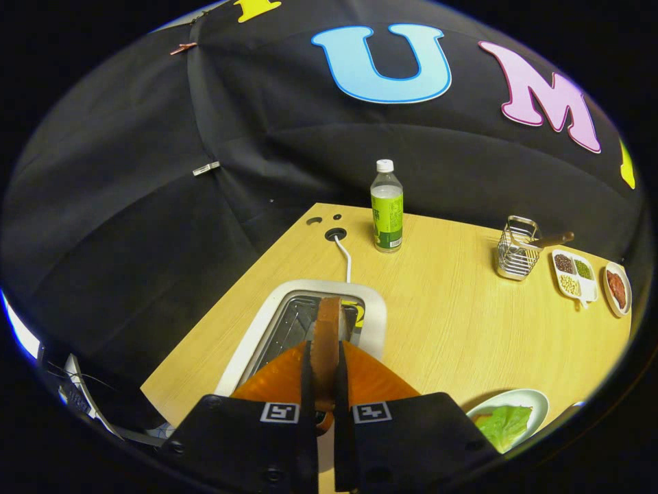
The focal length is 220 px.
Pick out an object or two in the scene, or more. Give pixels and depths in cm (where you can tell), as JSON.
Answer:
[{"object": "leafy greens", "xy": [504, 424]}, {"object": "toaster", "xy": [301, 322]}, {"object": "bread slice", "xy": [327, 336]}, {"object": "plate", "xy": [531, 399]}, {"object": "worktop", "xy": [452, 322], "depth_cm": 31.4}]

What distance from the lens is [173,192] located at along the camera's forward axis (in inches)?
24.52

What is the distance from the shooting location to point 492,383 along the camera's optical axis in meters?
0.201

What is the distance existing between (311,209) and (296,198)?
9.5cm

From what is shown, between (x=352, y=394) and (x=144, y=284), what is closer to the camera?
(x=352, y=394)

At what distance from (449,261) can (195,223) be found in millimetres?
807

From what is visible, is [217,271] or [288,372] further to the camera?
[217,271]

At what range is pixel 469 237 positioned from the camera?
0.471 m

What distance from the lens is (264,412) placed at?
58mm

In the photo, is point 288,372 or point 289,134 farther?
point 289,134

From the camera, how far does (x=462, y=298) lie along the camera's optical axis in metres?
0.347

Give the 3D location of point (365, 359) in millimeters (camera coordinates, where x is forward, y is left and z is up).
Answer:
(114, -21, -74)

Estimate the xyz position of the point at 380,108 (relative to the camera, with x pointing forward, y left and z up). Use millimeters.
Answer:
(443, -126, 391)

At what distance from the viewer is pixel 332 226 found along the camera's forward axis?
24.26 inches

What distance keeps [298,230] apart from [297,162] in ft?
0.839

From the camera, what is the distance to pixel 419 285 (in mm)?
396

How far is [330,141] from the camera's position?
1.861 ft

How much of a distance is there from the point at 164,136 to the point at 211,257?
22.25 inches
